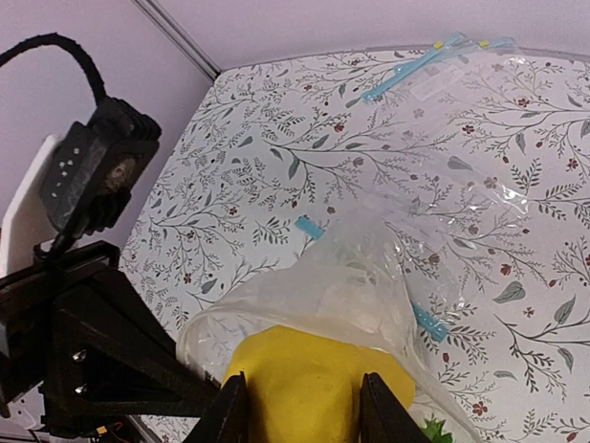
(1) Can you tell how far the blue strip at x=413, y=70 is from the camera (centimetres)?
Solution: 43.4 cm
(2) How far do you reckon the yellow lemon at x=312, y=389 is from the blue strip at x=413, y=70 (centimetres)?
Solution: 47.8 cm
(3) How much is the distance from the blue zipper at x=430, y=322 to the spot at x=260, y=83 (centimetres)?
Solution: 53.4 cm
(4) Compute the depth of the spot at x=425, y=292 in camera coordinates. Report lengths in centimetres.
Solution: 31.0 cm
(5) The spot at x=492, y=116 and the spot at x=123, y=136: distance (centimetres)?
Solution: 40.7 cm
